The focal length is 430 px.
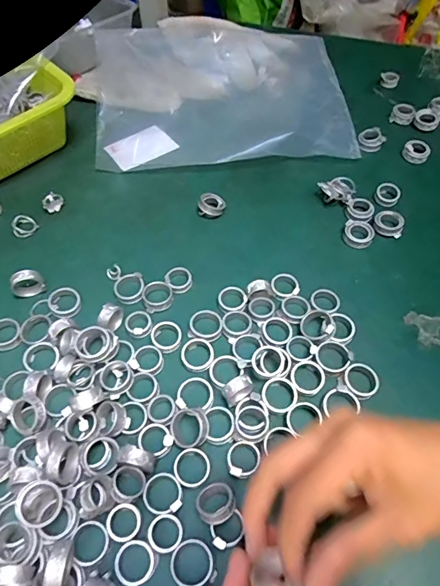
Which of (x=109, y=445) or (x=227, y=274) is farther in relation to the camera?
(x=227, y=274)

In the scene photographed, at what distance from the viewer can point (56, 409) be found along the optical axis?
33.3 centimetres

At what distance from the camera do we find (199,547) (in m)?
0.270

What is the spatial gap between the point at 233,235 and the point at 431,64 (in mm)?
417

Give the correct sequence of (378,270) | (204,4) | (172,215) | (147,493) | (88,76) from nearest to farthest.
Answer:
(147,493) → (378,270) → (172,215) → (88,76) → (204,4)

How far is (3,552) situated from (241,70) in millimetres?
558

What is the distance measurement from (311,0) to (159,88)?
105.0 cm

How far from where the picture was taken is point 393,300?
38.2cm

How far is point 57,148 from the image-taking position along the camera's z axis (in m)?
0.484

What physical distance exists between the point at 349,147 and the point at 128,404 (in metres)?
0.362

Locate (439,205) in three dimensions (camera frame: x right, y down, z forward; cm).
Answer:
(22.8, -9.1, 44.2)

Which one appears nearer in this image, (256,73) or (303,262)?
(303,262)

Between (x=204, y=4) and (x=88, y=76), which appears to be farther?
(x=204, y=4)

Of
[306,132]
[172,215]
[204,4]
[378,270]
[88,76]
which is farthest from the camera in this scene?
[204,4]

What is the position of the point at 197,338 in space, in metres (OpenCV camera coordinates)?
(-0.019, 0.037, 0.351)

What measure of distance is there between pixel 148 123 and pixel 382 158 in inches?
10.90

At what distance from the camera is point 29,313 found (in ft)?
1.225

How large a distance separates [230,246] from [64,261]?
161 mm

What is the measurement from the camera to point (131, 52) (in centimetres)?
52.9

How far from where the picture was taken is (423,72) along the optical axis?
0.586 metres

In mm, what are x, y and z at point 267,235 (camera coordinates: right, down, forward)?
(48, -58, 429)

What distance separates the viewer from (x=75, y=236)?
424mm

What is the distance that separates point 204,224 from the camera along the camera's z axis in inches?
17.22
